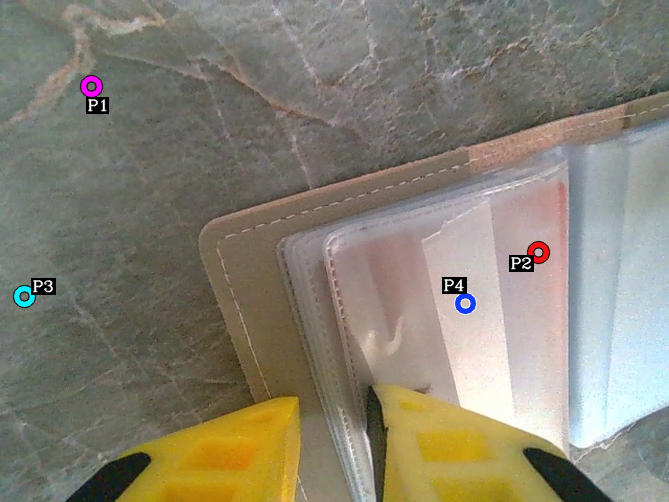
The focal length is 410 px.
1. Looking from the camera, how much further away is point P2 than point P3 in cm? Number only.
2.6
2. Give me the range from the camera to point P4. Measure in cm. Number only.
9.7
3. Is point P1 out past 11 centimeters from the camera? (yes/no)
no
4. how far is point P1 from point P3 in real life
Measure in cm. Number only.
4.0
